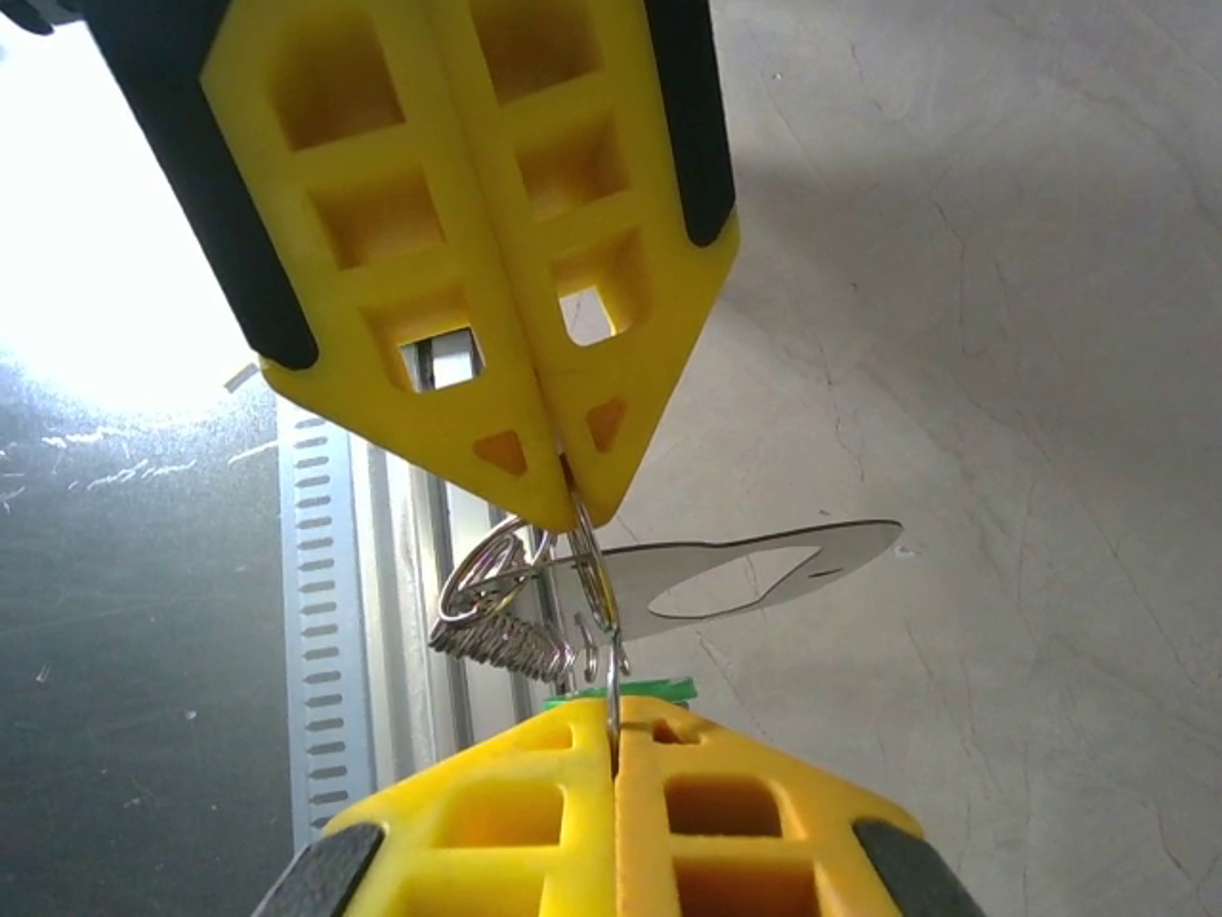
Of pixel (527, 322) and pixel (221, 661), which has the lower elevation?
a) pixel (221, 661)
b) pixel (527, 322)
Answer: a)
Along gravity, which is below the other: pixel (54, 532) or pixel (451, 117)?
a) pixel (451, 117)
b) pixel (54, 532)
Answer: b)
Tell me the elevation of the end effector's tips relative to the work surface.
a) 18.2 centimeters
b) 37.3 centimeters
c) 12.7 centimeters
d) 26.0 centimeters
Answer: d)
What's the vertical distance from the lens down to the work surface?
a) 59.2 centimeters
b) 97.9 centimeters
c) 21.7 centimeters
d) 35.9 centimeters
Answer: d)
